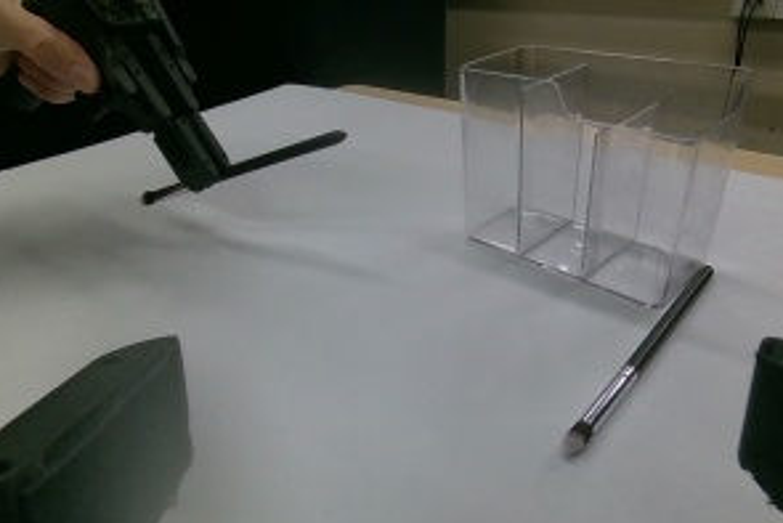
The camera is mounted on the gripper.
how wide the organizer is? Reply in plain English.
0.129 metres wide.
